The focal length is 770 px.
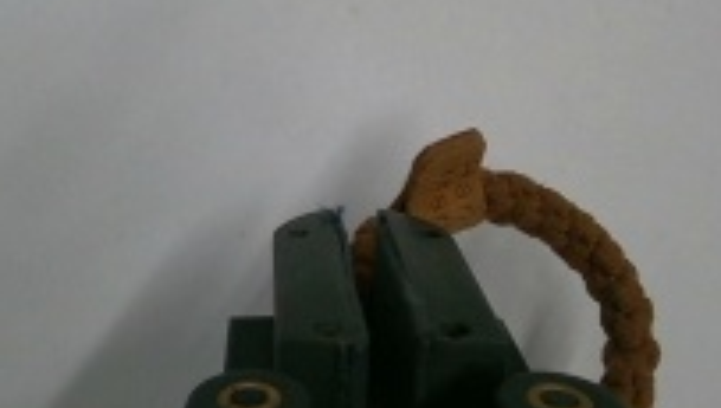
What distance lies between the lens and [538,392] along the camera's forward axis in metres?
0.07

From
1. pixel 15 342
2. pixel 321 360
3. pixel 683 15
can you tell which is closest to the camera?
pixel 321 360

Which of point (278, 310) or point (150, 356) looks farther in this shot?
point (150, 356)

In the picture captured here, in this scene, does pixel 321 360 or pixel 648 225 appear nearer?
pixel 321 360

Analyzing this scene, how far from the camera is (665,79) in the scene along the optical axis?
17.1 cm

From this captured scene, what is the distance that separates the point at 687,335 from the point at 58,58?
129 millimetres

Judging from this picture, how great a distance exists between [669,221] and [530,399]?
0.318 feet

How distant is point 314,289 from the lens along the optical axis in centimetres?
8.8

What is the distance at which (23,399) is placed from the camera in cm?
11.8

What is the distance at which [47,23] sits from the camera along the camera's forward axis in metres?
0.14

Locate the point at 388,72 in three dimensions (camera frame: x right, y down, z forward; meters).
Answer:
(0.005, -0.026, 0.155)

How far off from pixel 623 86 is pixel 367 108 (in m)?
0.06

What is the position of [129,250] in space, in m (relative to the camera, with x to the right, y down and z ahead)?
(-0.040, 0.008, 0.131)

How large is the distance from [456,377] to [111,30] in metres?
0.10

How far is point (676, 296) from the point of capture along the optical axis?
153mm

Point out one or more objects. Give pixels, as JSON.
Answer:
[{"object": "braided brown bracelet", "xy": [580, 271]}]

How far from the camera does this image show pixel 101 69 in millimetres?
141

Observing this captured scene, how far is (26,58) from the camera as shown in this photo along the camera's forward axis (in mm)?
138
